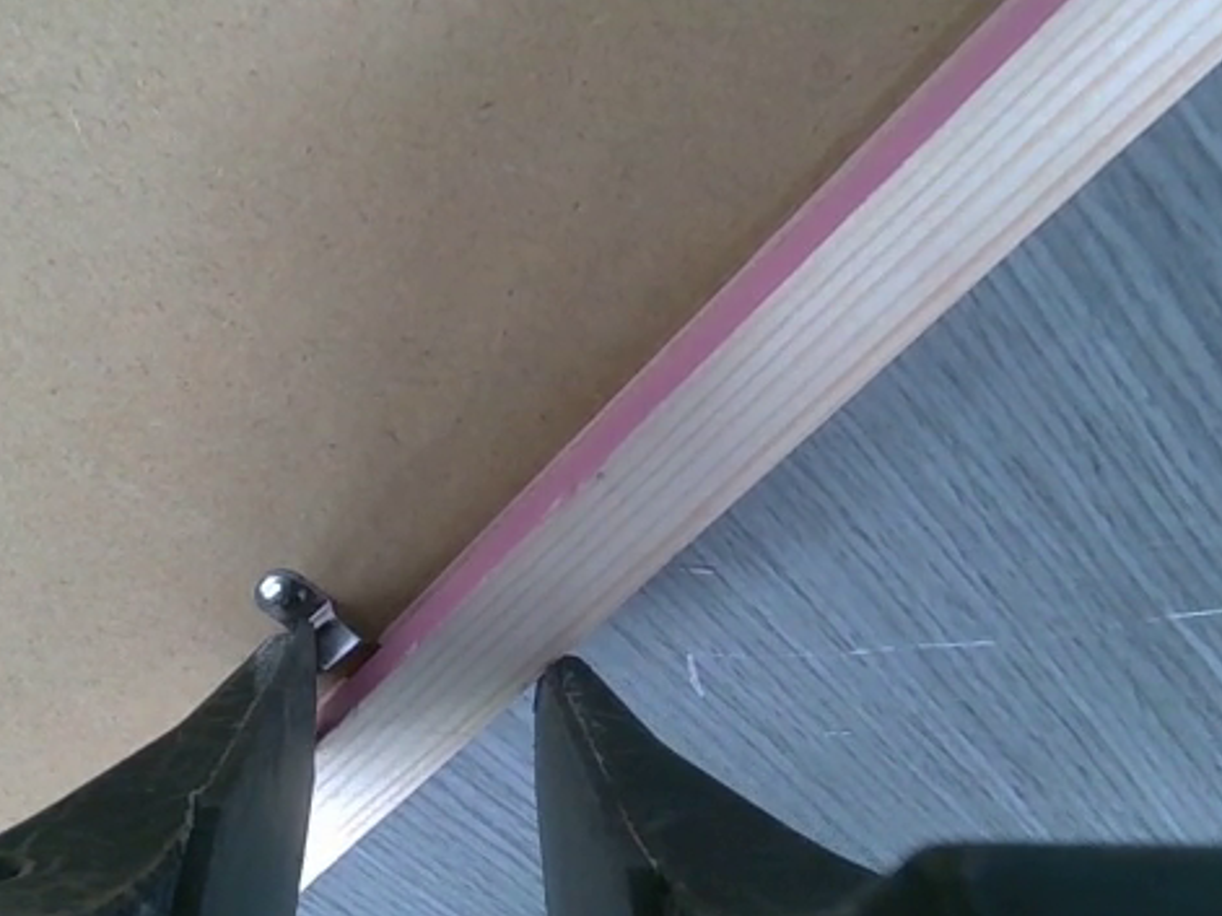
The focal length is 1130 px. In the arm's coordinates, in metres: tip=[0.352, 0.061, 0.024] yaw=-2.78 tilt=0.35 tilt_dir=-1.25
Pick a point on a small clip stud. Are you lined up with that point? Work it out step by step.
Small clip stud: pixel (291, 600)
Where the gripper would land: (424, 667)
Gap right in the picture ≈ -0.018 m
Gap up in the picture ≈ 0.006 m
Picture right, in the arm's axes = (cos(yaw), sin(yaw)) = (cos(-2.78), sin(-2.78)) = (-0.935, -0.354)
Picture up, in the arm's axes = (-sin(yaw), cos(yaw)) = (0.354, -0.935)
Move = gap right × picture right + gap up × picture up = -0.018 × (-0.935, -0.354) + 0.006 × (0.354, -0.935) = (0.019, 0.001) m
New position = tip + move = (0.352, 0.061) + (0.019, 0.001) = (0.371, 0.062) m
Distance to move = √(0.019² + 0.001²) = 0.019 m
Lined up (within 0.02 m)? 0.019 < 0.02, so yes
